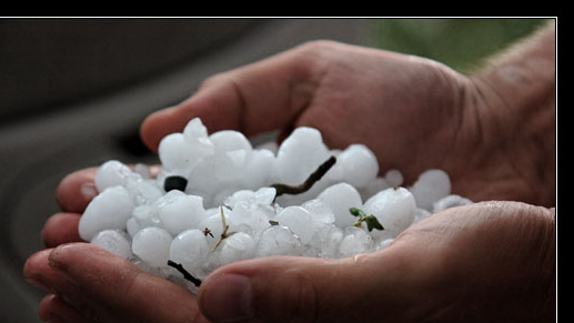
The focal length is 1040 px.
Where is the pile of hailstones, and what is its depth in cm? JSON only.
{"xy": [252, 202], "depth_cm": 31.3}
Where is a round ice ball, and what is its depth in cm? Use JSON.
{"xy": [300, 154], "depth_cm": 34.5}
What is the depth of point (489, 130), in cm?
40.9
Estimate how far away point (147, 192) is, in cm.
33.5
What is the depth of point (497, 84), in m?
0.421
